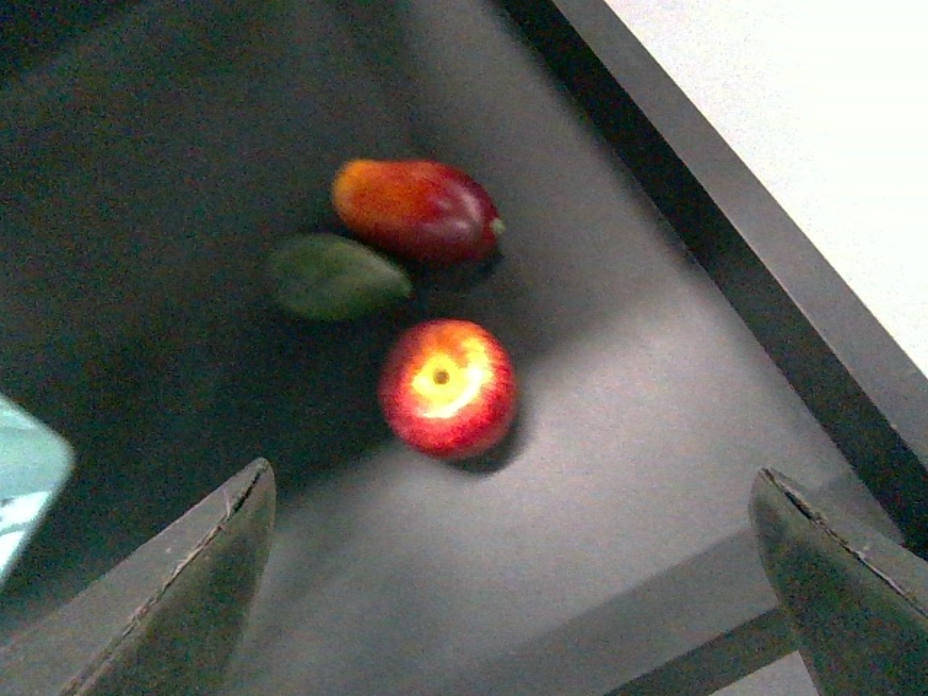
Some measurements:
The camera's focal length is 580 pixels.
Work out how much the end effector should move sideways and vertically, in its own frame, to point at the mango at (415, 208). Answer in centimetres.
Shift 3.9 centimetres left and 2.9 centimetres down.
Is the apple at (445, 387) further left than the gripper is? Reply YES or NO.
YES.
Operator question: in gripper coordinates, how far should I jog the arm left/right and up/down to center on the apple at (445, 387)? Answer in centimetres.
You'd move 1.9 centimetres left and 10.0 centimetres down.
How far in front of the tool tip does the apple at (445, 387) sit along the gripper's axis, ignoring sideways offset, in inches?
Around 7.2 inches to go.
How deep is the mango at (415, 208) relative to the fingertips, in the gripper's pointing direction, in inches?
About 10.7 inches along the axis.
